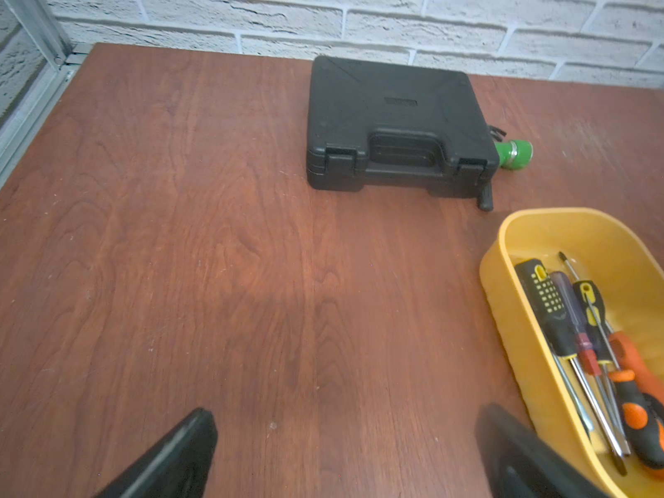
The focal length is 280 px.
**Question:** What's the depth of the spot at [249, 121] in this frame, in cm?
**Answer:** Roughly 42.2 cm.

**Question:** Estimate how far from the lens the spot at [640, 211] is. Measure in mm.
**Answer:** Roughly 382 mm.

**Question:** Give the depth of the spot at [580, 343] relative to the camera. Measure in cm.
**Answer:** Roughly 25.8 cm.

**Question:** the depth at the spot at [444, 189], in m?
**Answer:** Roughly 0.354 m.

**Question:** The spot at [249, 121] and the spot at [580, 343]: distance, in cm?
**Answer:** Roughly 47.9 cm.

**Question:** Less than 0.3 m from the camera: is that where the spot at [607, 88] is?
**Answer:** Nope.

